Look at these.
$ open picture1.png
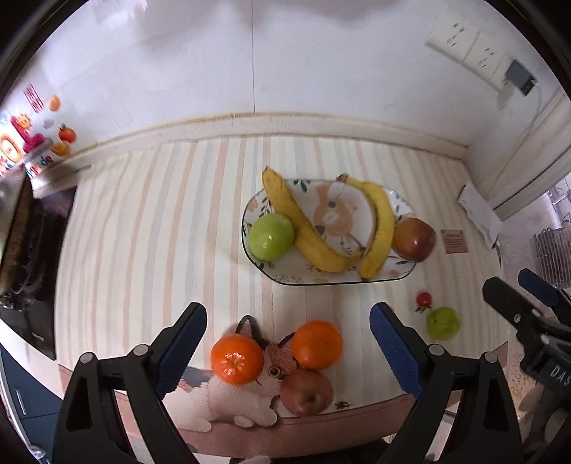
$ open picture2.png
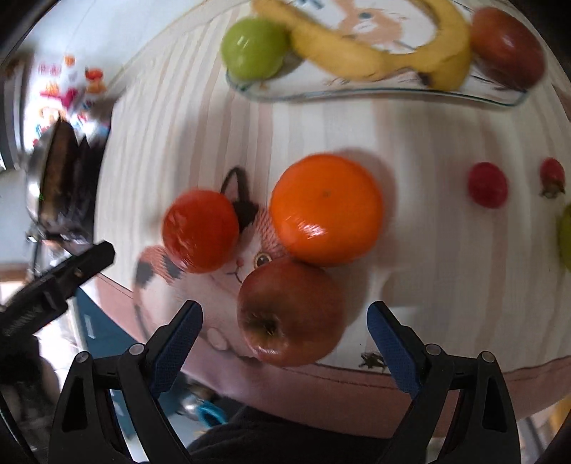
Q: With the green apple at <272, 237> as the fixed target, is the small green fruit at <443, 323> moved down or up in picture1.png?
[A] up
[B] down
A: A
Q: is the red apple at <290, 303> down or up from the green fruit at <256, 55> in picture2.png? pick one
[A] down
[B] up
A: A
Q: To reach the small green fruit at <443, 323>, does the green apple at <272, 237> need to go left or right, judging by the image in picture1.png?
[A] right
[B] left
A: A
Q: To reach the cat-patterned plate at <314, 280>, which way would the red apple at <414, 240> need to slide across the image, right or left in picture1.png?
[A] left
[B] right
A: A
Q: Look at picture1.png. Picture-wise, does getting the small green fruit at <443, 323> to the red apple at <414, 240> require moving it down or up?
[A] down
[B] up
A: B
